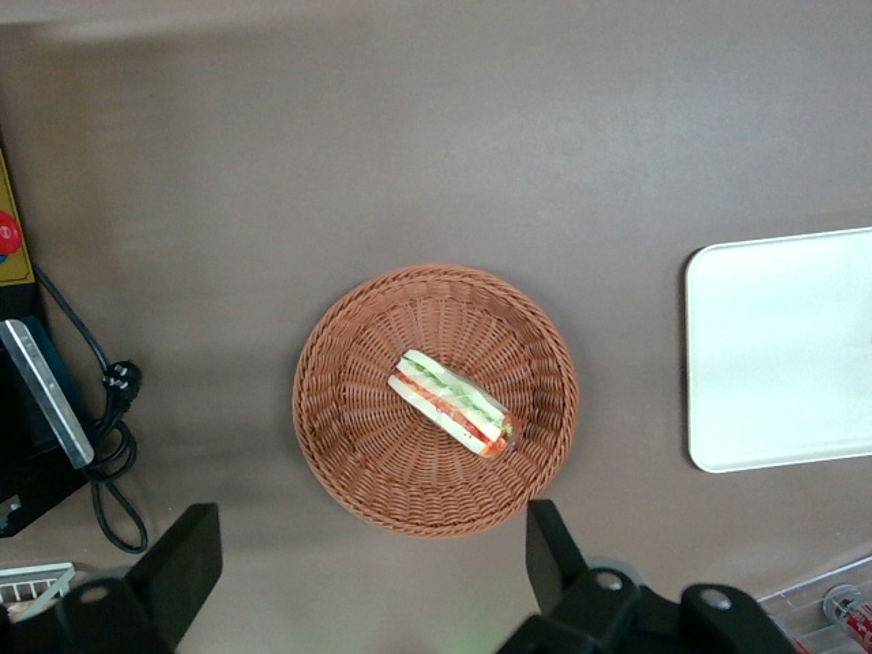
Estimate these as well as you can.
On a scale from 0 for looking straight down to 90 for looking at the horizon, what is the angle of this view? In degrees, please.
10 degrees.
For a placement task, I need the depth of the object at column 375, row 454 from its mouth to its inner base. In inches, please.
1.6 inches.
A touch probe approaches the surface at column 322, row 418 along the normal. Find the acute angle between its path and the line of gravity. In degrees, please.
59 degrees.
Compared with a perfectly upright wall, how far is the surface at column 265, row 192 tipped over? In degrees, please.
90 degrees.
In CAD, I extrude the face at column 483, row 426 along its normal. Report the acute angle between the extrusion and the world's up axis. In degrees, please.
37 degrees.
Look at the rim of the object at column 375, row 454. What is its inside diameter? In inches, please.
10.8 inches.
